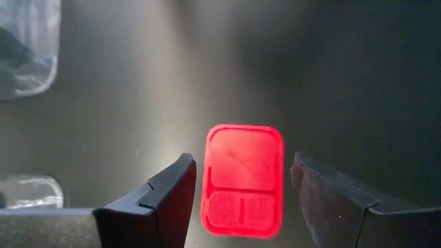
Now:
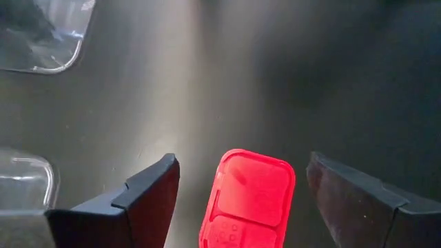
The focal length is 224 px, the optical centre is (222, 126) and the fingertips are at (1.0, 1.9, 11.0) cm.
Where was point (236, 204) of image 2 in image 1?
[230, 177]
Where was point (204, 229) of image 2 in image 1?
[203, 206]
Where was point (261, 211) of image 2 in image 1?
[255, 179]
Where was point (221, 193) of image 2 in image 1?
[213, 169]
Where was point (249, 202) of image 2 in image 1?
[241, 173]
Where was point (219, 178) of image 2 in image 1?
[208, 156]
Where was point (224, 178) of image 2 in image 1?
[214, 154]
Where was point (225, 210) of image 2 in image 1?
[220, 185]
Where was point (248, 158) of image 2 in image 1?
[233, 131]
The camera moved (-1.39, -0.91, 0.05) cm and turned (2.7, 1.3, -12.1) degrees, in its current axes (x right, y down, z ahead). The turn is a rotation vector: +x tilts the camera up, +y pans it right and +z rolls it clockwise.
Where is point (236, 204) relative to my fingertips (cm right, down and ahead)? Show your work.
Same point in image 1: (230, 177)
Lens distortion: small
Corrected for the turn = (230, 177) rotated by (-2.7, -1.3, 12.1) degrees = (213, 188)
Shift in x = 213 - 236 = -23 px
Pixels from centre = 213 - 222 = -9 px
Depth = (focal length * move right - pixels from centre * move ahead) / shift = (224 * (-1.39) - (-9) * 0.05) / (-23) = (-311.36 - (-0.45)) / (-23) = -310.91 / (-23) = 13.5 cm
Right of the camera = (x - centre x) * depth / focal length = (236 - 222) * 13.5 / 224 = 0.8 cm
Down from the camera = (y - centre y) * depth / focal length = (204 - 126) * 13.5 / 224 = 4.7 cm
Offset = (right, down, depth) - fingertips = (0.8, 4.7, 13.5) - (1.0, 1.9, 11.0) = (-0.2, 2.8, 2.5) cm
Between the fingers? no
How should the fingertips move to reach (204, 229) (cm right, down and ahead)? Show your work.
Same point in image 1: (203, 206)
Lens distortion: small
Corrected for the turn = (203, 206) rotated by (-2.7, -1.3, 12.1) degrees = (180, 212)
Shift in x = 180 - 204 = -24 px
Pixels from centre = 180 - 222 = -42 px
Depth = (focal length * move right - pixels from centre * move ahead) / shift = (224 * (-1.39) - (-42) * 0.05) / (-24) = (-311.36 - (-2.1)) / (-24) = -309.26 / (-24) = 12.9 cm
Right of the camera = (x - centre x) * depth / focal length = (204 - 222) * 12.9 / 224 = -1.0 cm
Down from the camera = (y - centre y) * depth / focal length = (229 - 126) * 12.9 / 224 = 5.9 cm
Offset = (right, down, depth) - fingertips = (-1.0, 5.9, 12.9) - (1.0, 1.9, 11.0) = (-2.0, 4.0, 1.9) cm
Between the fingers? no
